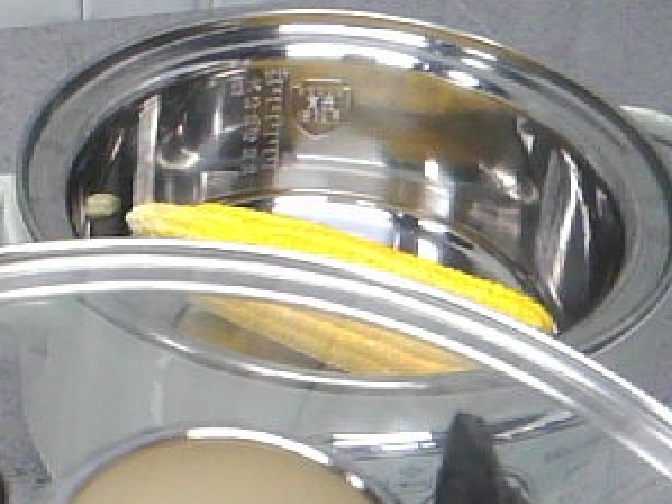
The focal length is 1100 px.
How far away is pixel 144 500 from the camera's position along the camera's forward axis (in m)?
0.10

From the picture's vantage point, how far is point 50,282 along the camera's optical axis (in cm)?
19.8

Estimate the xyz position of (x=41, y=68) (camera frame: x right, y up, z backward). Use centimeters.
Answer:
(-18.9, 11.8, -70.0)

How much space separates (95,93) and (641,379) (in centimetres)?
27.9

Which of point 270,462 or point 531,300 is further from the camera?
point 531,300

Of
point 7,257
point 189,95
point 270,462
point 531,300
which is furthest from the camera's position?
point 189,95

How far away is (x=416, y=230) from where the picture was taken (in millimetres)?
502

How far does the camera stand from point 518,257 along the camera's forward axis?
1.568 feet

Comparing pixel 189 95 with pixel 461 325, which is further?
pixel 189 95

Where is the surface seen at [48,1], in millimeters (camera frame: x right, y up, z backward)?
(-194, 169, -739)

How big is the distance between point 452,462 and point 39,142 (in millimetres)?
300

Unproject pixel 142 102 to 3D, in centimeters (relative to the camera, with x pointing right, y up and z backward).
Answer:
(-7.8, 6.0, -44.3)

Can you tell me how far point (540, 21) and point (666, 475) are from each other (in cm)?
67.3

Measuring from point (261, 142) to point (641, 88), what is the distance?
0.34 meters

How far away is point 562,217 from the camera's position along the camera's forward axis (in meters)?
0.45

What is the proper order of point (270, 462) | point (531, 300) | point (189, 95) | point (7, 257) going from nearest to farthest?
point (270, 462) → point (7, 257) → point (531, 300) → point (189, 95)

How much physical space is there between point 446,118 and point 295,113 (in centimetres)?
6.7

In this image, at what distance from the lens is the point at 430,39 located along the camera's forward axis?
19.07 inches

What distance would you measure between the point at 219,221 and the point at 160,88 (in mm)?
60

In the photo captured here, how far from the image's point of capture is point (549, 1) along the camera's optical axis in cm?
84.7

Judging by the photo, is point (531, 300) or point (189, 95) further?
point (189, 95)

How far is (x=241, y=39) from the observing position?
474mm

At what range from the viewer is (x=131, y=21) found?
2.501 feet
